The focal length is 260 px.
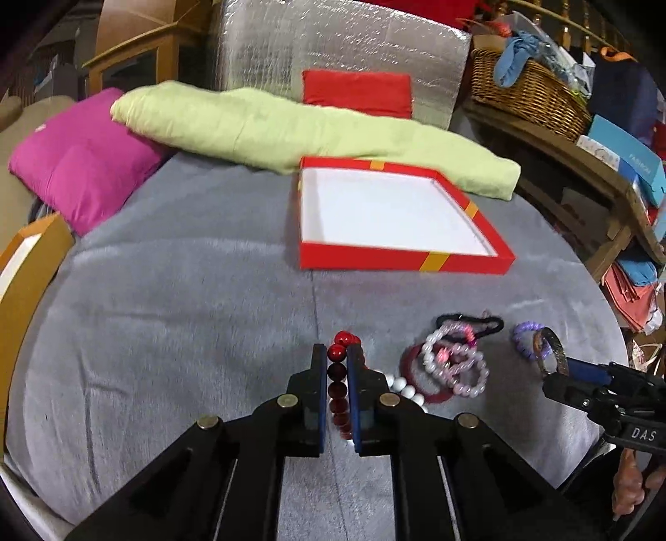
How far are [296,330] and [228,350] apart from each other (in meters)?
0.06

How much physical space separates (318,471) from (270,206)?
12.10 inches

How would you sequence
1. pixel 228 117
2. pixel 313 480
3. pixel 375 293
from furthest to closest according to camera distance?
1. pixel 228 117
2. pixel 375 293
3. pixel 313 480

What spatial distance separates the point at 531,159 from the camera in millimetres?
748

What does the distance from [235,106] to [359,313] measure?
42.7 cm

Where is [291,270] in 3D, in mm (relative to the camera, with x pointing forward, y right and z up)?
(245, -39, 15)

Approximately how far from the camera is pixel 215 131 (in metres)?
0.34

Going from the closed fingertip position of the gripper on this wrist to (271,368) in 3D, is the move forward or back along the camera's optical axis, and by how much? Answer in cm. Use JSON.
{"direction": "forward", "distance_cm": 4.0}

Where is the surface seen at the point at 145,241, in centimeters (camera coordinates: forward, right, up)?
(24.8, -23.0, 5.5)

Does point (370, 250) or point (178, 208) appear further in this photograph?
point (178, 208)

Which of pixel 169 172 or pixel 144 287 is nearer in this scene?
pixel 144 287

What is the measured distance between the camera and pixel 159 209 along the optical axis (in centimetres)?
29.5

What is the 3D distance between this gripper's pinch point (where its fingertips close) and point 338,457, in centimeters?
7.3

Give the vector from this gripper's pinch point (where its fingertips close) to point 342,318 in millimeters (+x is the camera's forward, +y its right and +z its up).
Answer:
(79, 9, 8)

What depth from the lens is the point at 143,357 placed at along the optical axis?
0.16 metres

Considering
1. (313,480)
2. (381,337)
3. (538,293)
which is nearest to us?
(313,480)

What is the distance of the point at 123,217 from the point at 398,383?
0.41 meters

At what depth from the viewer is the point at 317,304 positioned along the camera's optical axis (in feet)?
0.71

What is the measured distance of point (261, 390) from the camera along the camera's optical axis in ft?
0.52

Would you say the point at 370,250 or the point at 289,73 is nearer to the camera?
the point at 370,250

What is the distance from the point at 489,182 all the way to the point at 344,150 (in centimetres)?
33.0

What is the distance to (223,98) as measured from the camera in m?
0.38

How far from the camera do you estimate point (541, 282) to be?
287mm

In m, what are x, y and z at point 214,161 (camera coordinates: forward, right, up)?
(0.407, -0.224, 0.236)

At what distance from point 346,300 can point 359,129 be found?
369mm

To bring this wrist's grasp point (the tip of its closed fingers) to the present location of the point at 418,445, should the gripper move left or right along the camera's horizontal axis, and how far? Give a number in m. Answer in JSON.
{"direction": "right", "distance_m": 0.023}

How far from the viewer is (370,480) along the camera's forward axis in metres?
0.13
